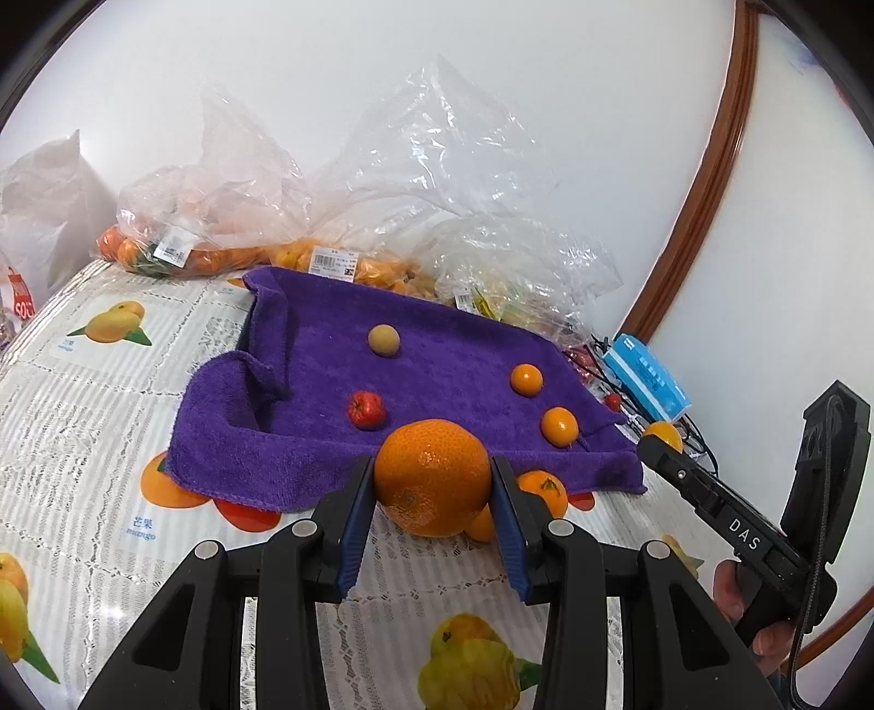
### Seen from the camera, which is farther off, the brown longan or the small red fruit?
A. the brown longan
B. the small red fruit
A

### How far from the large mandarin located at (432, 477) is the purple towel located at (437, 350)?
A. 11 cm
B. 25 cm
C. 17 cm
B

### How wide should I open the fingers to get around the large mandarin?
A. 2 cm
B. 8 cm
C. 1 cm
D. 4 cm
D

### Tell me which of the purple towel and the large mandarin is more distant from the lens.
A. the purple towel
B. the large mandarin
A

